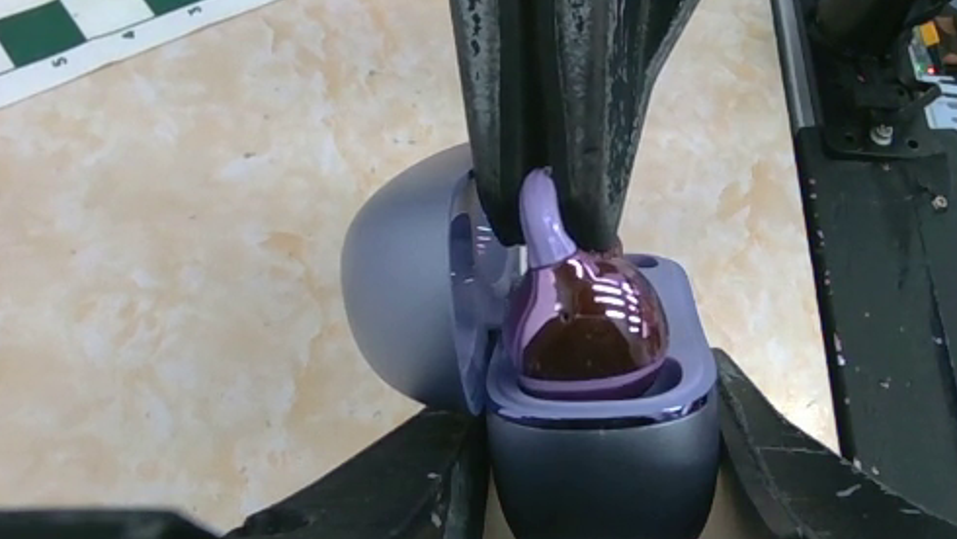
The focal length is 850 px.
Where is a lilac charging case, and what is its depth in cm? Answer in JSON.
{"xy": [606, 463], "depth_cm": 8.7}
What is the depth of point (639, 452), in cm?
8.8
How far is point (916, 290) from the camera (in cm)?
46.6
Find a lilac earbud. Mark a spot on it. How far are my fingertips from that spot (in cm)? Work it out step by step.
Where the fingertips would meet: at (605, 369), depth ≈ 14.9 cm
Lilac earbud: at (582, 332), depth ≈ 9.3 cm
Forward = object depth - fingertip depth = 9.3 - 14.9 = -5.6 cm
Right of the fingertips ≈ -0.2 cm
Down from the fingertips ≈ -1.1 cm
Total distance = √(forward² + right² + down²) = √((-5.6)² + (-0.2)² + (-1.1)²) = 5.7 cm
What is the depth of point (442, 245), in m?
0.096
